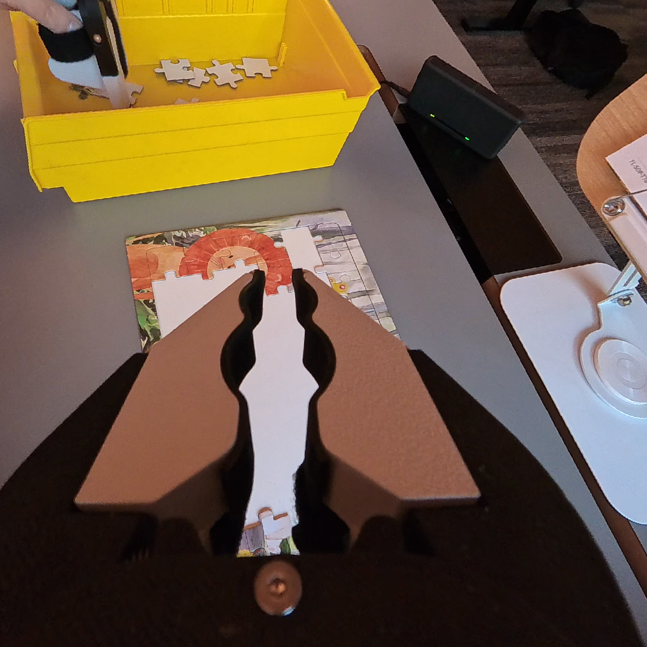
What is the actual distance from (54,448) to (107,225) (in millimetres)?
325

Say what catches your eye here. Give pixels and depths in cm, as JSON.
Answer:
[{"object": "part-built puzzle board", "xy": [169, 296], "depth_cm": 32.6}, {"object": "grey bench", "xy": [14, 322], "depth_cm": 28.5}, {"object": "yellow plastic bin", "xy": [329, 28], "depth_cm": 38.3}]

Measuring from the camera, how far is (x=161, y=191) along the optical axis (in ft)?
1.203

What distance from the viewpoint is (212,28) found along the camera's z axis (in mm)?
428

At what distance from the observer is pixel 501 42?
2.063m

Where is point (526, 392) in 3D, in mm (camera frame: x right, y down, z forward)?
(176, 60, 377)

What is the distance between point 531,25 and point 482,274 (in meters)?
2.501

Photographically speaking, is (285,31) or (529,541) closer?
(529,541)

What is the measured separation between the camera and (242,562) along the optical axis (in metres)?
0.053

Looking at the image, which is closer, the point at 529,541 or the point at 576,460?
the point at 529,541

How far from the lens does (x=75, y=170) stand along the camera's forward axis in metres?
0.303

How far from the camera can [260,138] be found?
34.9 centimetres

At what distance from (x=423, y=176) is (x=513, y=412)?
266mm

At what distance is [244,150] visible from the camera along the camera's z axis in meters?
0.356

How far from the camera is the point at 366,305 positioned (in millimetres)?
370

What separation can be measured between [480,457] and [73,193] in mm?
378

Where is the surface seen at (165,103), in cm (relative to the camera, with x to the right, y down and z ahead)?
(-17.3, -23.9, 41.1)
